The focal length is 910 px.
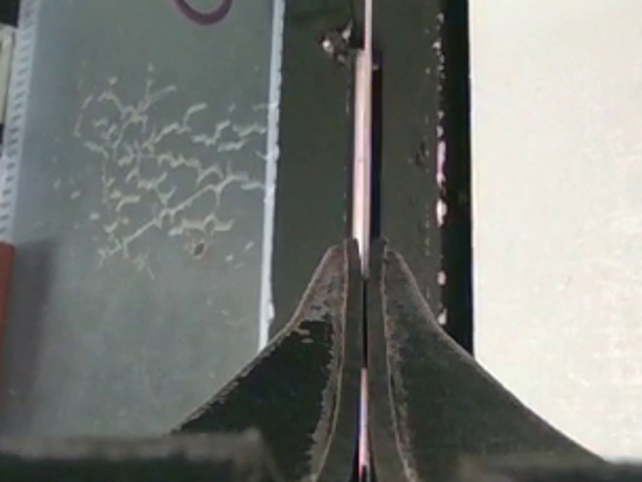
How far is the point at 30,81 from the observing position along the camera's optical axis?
31.04 inches

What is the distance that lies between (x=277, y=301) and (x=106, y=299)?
0.183 meters

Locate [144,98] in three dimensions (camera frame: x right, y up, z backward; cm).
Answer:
(-12.1, 9.9, -63.1)

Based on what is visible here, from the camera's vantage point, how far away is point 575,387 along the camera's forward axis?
35.2cm

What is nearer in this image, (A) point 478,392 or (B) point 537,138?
(A) point 478,392

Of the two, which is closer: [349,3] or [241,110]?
[349,3]

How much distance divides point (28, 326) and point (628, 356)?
497 mm

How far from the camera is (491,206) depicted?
0.396 m

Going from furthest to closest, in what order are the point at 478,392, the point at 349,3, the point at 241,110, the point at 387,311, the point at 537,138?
1. the point at 241,110
2. the point at 349,3
3. the point at 537,138
4. the point at 387,311
5. the point at 478,392

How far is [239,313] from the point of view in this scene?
51.1 cm

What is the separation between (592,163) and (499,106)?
0.188ft

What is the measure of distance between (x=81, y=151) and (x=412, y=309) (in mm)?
614

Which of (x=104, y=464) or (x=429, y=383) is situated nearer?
(x=104, y=464)

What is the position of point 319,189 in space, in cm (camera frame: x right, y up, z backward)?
(0.0, 2.8, -47.6)

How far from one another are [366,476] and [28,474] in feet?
0.131

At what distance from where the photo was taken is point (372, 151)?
1.493 ft

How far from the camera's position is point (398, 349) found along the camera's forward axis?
0.099m

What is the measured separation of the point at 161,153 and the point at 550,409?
33.5 cm

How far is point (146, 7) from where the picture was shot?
0.654m

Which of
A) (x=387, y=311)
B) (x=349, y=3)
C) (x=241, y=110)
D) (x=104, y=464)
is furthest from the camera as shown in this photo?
(x=241, y=110)

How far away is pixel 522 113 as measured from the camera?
38.9 centimetres

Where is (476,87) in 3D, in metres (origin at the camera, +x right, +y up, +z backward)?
(0.072, 0.071, -0.413)

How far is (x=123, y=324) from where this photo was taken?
604 millimetres
